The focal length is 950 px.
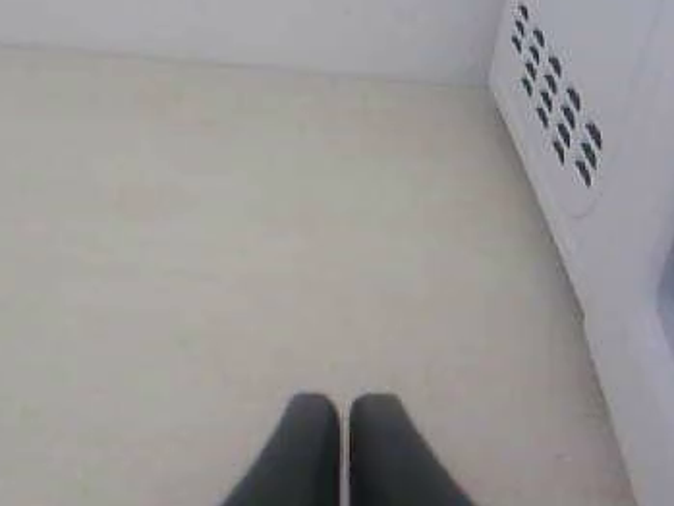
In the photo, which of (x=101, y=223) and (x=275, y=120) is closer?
(x=101, y=223)

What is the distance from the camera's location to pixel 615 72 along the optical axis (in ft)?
1.378

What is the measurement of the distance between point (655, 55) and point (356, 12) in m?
0.300

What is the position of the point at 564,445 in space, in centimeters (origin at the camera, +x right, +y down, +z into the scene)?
(9.3, 7.8, 38.6)

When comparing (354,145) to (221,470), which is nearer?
(221,470)

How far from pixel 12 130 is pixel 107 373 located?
0.229 metres

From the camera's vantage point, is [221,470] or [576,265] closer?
[221,470]

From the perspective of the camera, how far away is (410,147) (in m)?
0.597

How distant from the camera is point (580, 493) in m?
0.365

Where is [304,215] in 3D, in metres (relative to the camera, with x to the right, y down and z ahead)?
(-0.018, -0.021, 0.518)

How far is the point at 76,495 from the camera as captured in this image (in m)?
0.343

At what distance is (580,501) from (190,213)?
9.98 inches

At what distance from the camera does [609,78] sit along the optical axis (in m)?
0.425

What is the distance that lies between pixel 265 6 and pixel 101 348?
0.313 metres

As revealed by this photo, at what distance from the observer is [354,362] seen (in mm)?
419

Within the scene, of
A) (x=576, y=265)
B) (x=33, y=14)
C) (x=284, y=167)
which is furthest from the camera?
(x=33, y=14)

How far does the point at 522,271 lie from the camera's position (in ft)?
1.607

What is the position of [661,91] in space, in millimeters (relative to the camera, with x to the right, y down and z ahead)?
(126, -63, 370)

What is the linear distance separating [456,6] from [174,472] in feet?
1.315

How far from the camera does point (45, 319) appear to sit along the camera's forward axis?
0.424 meters

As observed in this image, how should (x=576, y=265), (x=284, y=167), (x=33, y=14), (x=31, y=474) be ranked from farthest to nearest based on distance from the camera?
(x=33, y=14)
(x=284, y=167)
(x=576, y=265)
(x=31, y=474)

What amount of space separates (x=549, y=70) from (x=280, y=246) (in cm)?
17.4

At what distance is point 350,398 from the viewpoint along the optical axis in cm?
39.8
